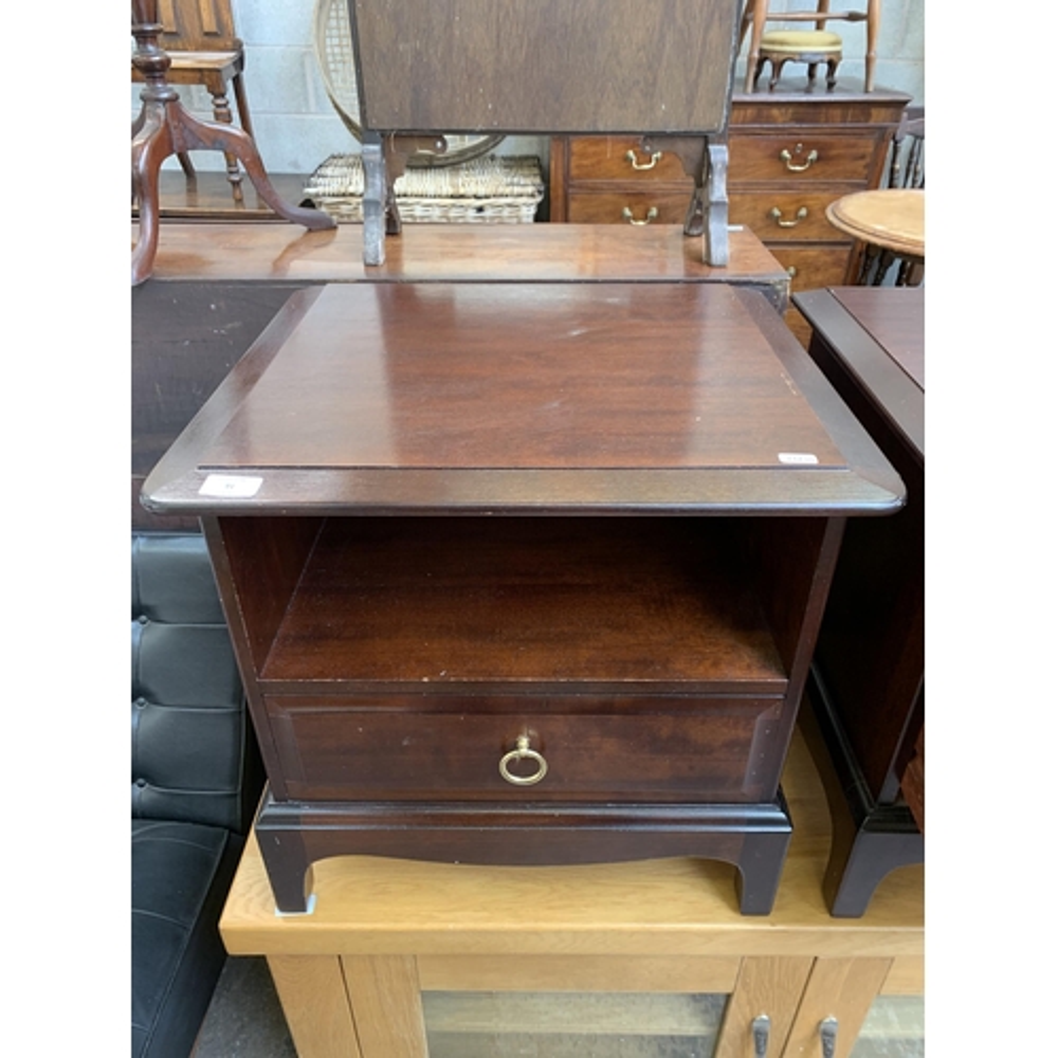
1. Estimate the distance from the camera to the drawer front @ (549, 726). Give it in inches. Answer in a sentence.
The picture puts the drawer front @ (549, 726) at a depth of 37 inches.
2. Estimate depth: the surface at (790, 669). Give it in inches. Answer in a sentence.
The surface at (790, 669) is at a depth of 36 inches.
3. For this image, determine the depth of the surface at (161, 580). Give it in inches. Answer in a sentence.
The z-distance from the camera to the surface at (161, 580) is 50 inches.
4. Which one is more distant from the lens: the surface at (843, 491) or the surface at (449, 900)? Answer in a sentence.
Seen from the camera, of the surface at (843, 491) and the surface at (449, 900) the further one is the surface at (449, 900).
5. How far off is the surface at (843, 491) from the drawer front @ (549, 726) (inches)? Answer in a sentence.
The vector from the drawer front @ (549, 726) to the surface at (843, 491) has a length of 12 inches.
